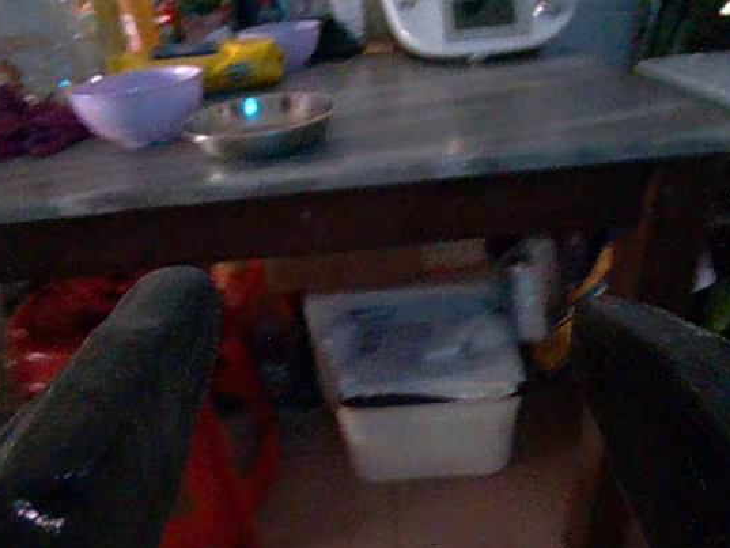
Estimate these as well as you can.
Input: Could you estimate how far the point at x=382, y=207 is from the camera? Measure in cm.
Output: 48.6
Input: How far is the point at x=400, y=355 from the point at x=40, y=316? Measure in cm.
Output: 55.5
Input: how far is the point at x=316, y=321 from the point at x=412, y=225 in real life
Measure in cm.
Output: 59.6
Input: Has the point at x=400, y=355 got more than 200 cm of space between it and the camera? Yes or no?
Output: No.
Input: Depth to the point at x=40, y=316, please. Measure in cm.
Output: 78.7
